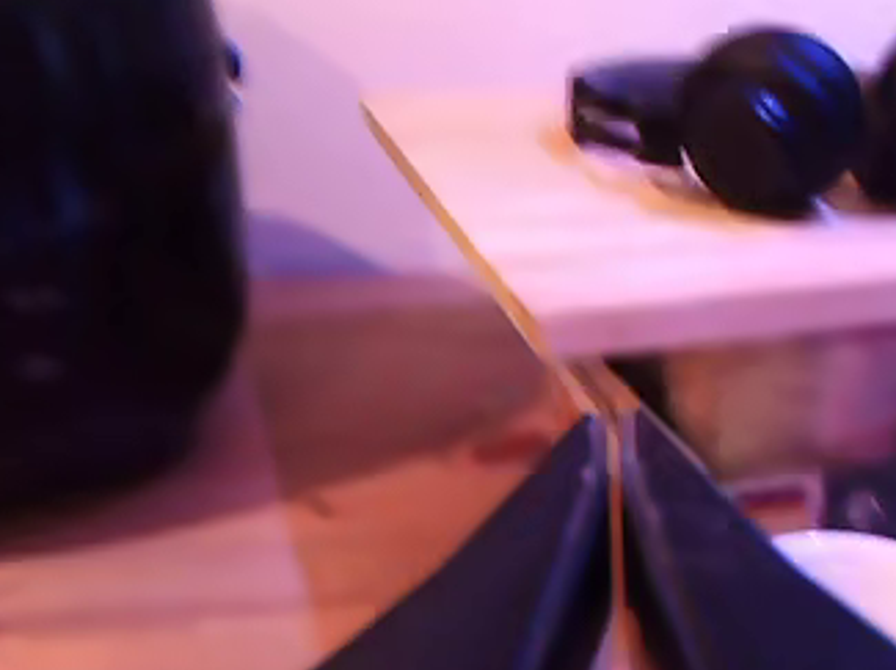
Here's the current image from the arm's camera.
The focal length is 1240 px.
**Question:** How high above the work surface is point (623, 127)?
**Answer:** 6.3 inches

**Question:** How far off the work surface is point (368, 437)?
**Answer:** 0.0 inches

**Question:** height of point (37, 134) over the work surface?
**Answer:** 6.5 inches

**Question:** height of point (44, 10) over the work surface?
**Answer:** 8.2 inches

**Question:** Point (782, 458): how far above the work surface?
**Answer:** 2.3 inches

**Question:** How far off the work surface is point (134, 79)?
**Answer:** 7.1 inches

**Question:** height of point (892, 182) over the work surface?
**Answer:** 6.0 inches

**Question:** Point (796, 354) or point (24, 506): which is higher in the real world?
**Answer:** point (796, 354)

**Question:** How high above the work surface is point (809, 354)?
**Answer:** 4.0 inches

